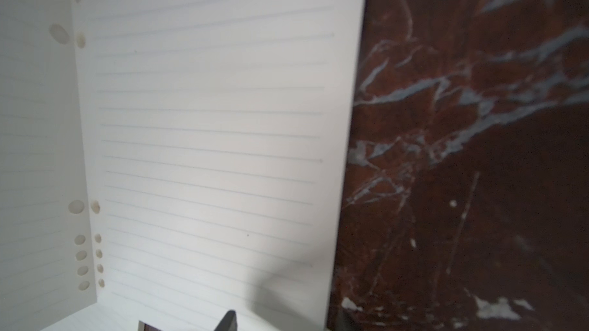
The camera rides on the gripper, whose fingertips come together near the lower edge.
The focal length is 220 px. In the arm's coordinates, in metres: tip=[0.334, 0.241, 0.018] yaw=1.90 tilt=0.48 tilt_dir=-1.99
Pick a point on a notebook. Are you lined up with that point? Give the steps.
Notebook: pixel (166, 115)
Where the gripper would land: (290, 313)
Gap right in the image: about -0.059 m
Gap up in the image: about 0.083 m
Image right, in the arm's axes = (cos(yaw), sin(yaw)) = (cos(1.90), sin(1.90)) = (-0.323, 0.946)
Image up, in the arm's axes = (-sin(yaw), cos(yaw)) = (-0.946, -0.323)
Move = gap right * image right + gap up * image up = -0.059 * (-0.323, 0.946) + 0.083 * (-0.946, -0.323) = (-0.059, -0.083) m
Target = tip + move = (0.334, 0.241) + (-0.059, -0.083) = (0.275, 0.158) m
Length of the move = sqrt((-0.059)^2 + (-0.083)^2) = 0.102 m
Lined up (within 0.02 m)? 0.102 >= 0.02, so no
